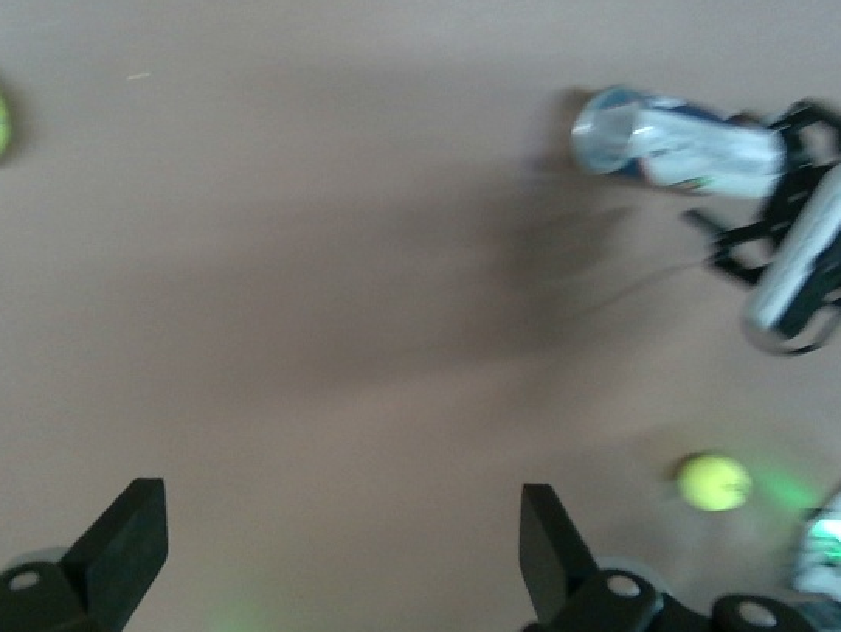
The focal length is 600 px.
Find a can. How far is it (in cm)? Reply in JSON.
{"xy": [654, 138], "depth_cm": 45.2}
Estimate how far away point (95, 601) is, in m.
0.116
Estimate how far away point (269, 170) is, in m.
0.465
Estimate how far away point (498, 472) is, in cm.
66.5
